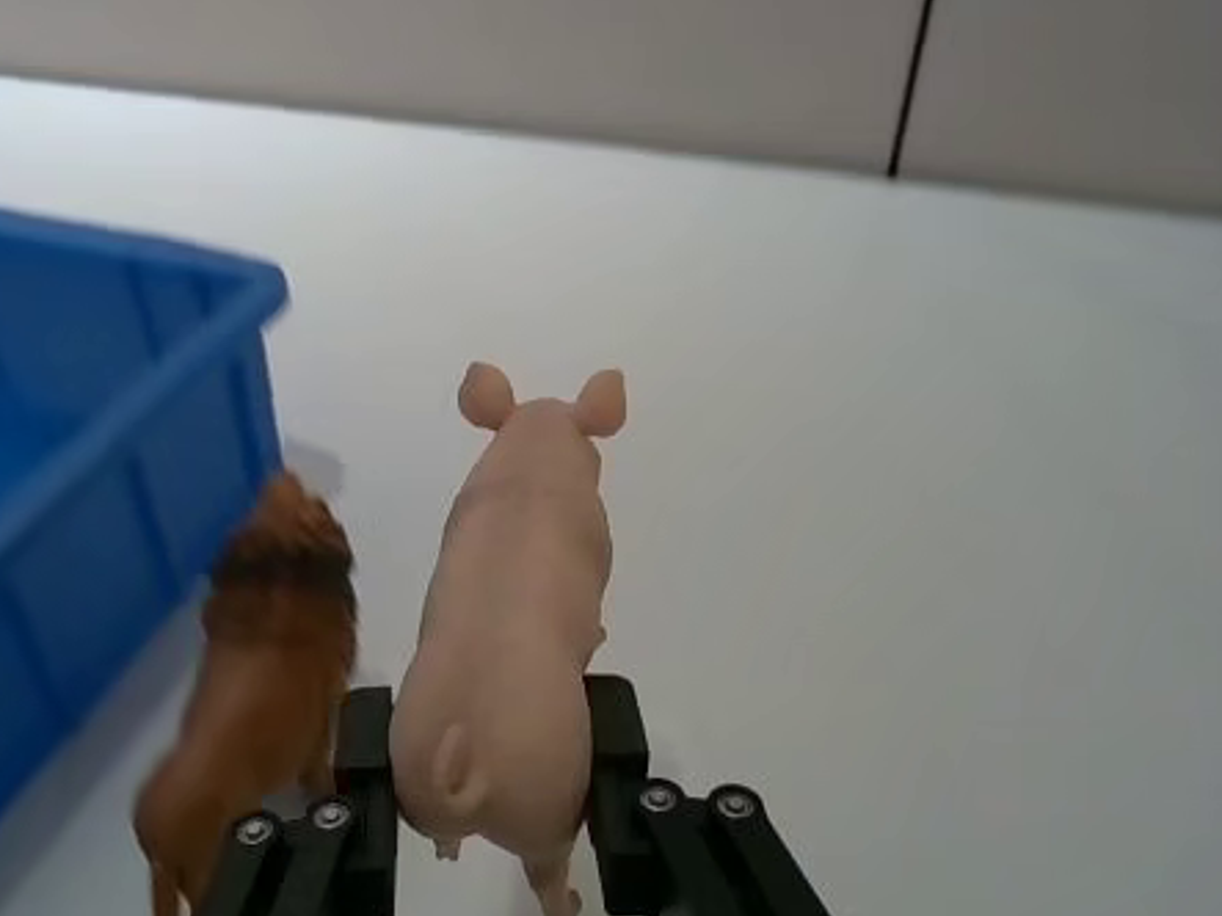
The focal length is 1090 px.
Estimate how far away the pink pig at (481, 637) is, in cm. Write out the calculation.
Real span ~ 2.7 cm
Edges: (420, 631), (595, 649)
Span in the image = sqrt((595 - 420)**2 + (649 - 631)**2) = 176 px
Distance from the camera = focal length * real span / span in the image = 1090 * 2.7 / 176 = 16.7 cm
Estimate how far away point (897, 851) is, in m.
0.241
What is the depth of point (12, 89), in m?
0.631
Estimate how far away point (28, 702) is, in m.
0.252
